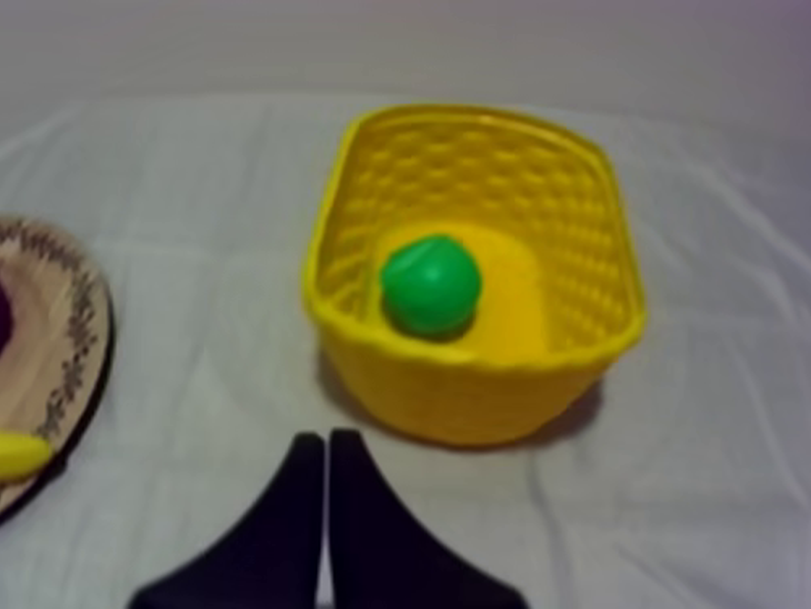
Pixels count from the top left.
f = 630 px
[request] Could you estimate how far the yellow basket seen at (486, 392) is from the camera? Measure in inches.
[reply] 11.8 in
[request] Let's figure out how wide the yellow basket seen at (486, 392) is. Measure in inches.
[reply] 7.0 in
